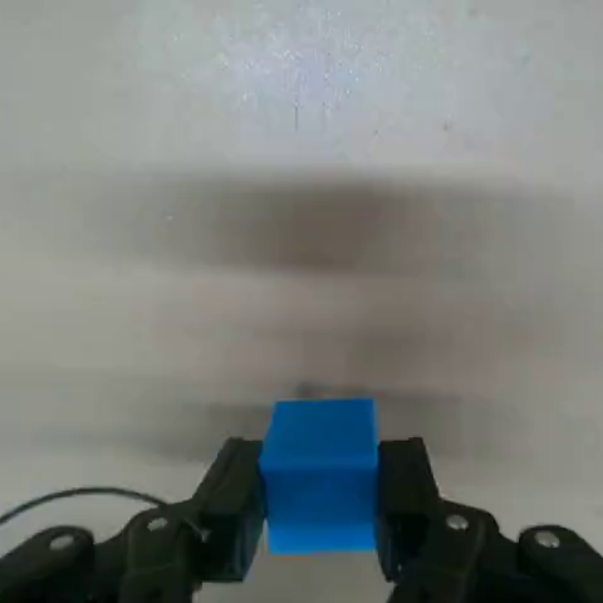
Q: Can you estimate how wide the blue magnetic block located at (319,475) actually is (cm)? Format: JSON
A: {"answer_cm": 2.9}
